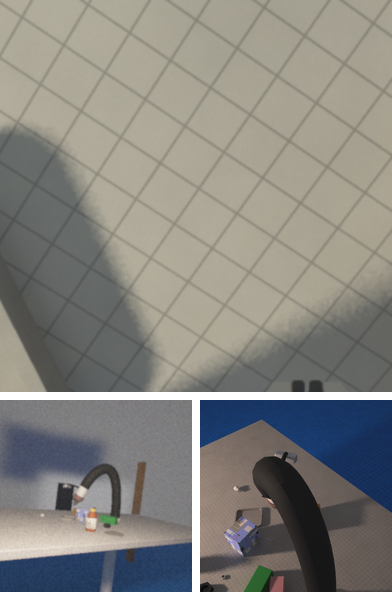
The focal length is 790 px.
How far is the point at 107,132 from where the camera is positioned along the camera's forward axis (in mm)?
216

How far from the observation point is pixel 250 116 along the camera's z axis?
0.21 metres

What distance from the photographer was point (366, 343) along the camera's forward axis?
0.738 feet

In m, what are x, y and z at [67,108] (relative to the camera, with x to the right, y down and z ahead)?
(-0.034, -0.023, 0.215)

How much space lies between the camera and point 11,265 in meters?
0.23

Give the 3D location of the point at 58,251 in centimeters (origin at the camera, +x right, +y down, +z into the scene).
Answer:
(-3.9, 1.6, 22.8)

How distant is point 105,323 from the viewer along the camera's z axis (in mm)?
234

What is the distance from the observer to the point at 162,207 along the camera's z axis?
22.0cm

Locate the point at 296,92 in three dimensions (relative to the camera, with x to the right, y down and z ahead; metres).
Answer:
(0.026, -0.027, 0.205)

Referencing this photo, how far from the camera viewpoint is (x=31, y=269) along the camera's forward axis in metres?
0.23

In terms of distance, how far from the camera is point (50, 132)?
0.22m

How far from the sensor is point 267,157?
0.695ft
